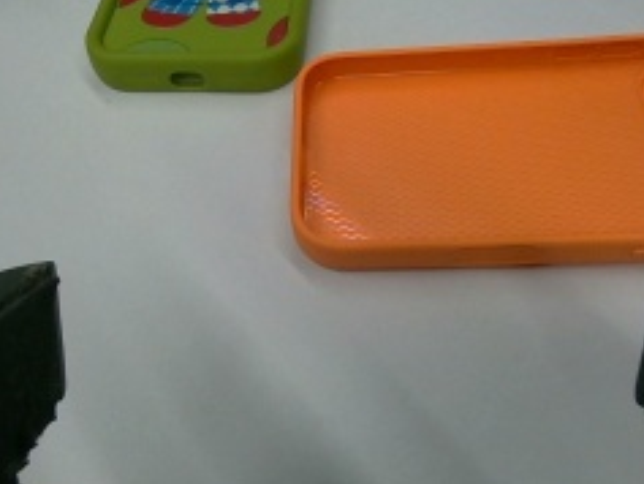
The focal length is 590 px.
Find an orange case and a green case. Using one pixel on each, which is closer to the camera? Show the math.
Orange case: at (520, 153), depth ≈ 17.4 cm
Green case: at (197, 28), depth ≈ 20.2 cm
Compare the depths: 17.4 < 20.2
Answer: orange case
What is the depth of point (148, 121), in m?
0.20
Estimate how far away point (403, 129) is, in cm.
18.3
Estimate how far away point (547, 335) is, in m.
0.15
